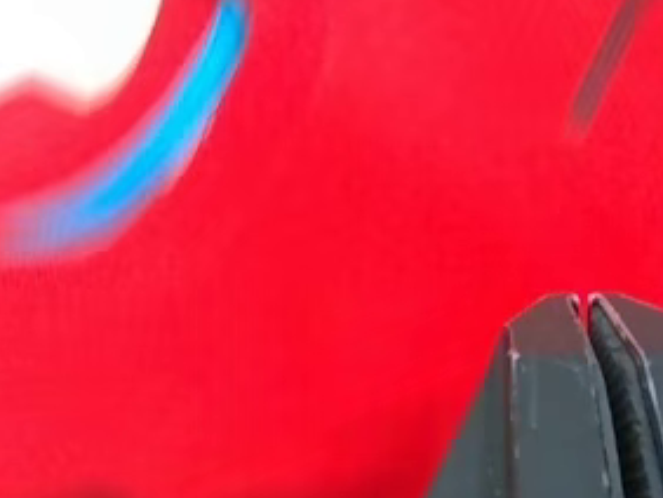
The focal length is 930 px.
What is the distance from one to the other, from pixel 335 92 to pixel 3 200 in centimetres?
7.3

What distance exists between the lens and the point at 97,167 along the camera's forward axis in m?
0.208

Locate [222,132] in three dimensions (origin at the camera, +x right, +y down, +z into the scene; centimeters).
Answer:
(-2.3, -2.6, 21.1)

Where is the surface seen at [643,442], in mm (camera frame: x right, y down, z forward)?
(23, 14, 66)

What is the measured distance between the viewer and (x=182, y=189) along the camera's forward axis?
198 mm

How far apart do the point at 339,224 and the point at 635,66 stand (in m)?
0.091

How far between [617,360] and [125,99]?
0.580ft

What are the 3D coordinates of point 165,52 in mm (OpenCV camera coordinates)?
(-40, -49, 239)

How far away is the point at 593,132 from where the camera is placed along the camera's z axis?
0.666 feet

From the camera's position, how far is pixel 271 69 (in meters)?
0.226

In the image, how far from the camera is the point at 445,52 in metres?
0.227

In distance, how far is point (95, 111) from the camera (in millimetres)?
227

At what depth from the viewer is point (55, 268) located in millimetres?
182

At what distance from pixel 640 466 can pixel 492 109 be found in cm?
15.3

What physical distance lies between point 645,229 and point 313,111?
0.079 metres

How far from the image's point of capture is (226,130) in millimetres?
211

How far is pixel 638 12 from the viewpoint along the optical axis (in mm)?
238

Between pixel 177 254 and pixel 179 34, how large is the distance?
0.082m
